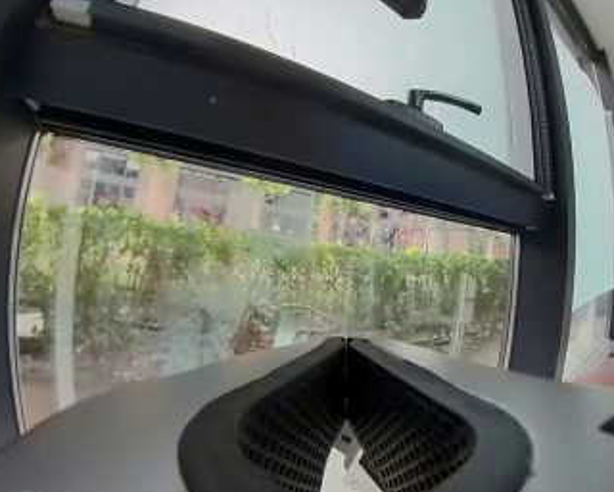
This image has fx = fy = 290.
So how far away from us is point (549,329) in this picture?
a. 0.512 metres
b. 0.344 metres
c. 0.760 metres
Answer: a. 0.512 metres
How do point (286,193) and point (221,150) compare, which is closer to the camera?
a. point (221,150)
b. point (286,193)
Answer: a. point (221,150)
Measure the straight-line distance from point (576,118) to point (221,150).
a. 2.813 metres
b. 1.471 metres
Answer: b. 1.471 metres
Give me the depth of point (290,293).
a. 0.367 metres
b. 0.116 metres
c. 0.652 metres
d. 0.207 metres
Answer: a. 0.367 metres
